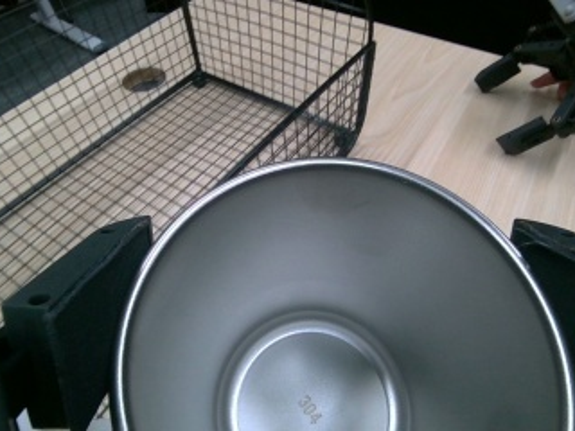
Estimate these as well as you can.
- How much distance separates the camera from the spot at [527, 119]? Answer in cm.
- 39.0 centimeters
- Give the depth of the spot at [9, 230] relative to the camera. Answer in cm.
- 31.8 centimeters
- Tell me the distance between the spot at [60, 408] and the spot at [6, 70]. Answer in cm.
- 205.1 centimeters
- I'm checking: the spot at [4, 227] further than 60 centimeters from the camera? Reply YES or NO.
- NO
